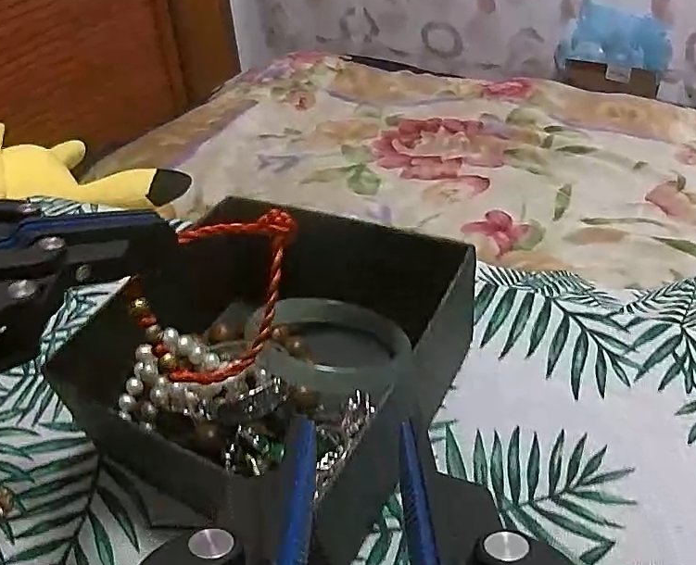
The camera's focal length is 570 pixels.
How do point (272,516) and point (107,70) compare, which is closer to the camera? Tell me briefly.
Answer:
Closer: point (272,516)
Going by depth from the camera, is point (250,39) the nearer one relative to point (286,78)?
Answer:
No.
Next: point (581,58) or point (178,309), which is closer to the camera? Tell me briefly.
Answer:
Point (178,309).
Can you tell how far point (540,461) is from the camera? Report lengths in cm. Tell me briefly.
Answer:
I'd estimate 20.6 cm.
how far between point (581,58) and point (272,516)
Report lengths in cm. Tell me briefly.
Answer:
It's about 190.9 cm.
